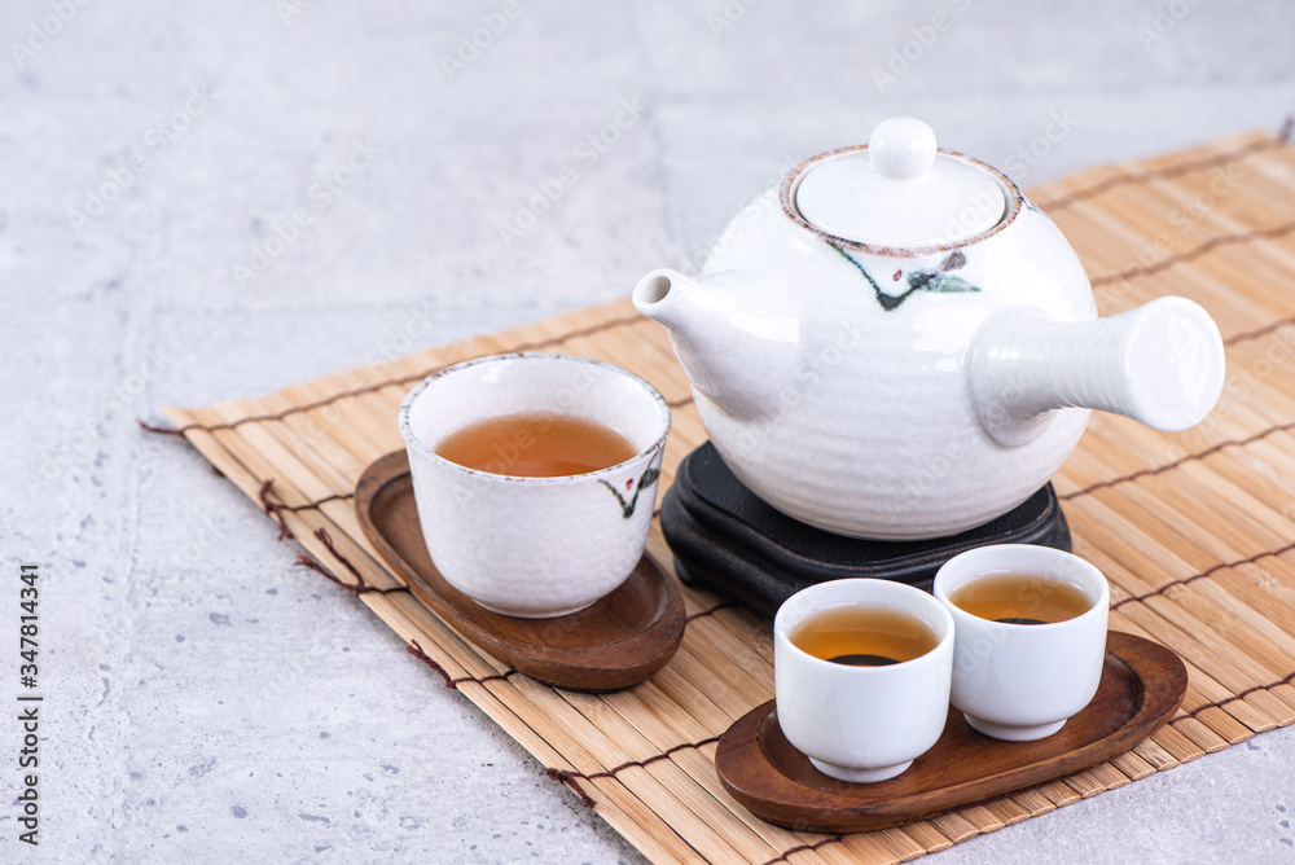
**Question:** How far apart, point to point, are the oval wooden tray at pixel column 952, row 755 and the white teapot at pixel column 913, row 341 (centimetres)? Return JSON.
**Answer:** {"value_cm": 11.9}

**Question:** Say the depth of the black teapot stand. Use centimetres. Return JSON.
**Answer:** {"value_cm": 70.3}

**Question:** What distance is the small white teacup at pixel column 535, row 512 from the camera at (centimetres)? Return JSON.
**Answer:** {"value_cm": 67.0}

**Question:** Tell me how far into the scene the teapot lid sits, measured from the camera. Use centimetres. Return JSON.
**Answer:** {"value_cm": 67.5}

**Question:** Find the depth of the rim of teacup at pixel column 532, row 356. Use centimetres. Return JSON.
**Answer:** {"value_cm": 72.8}

